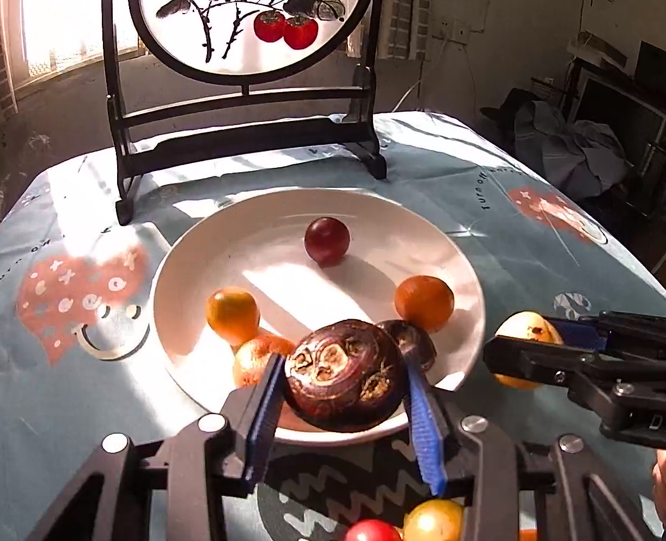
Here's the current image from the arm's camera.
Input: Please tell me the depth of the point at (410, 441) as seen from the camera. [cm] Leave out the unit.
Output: 18.9
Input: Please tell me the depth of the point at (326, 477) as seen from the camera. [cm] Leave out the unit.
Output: 17.1
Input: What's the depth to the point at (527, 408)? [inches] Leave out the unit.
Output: 8.0
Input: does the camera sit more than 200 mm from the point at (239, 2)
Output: Yes
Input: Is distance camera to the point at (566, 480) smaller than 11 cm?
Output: Yes
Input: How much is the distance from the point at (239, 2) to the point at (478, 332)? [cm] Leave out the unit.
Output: 43.1
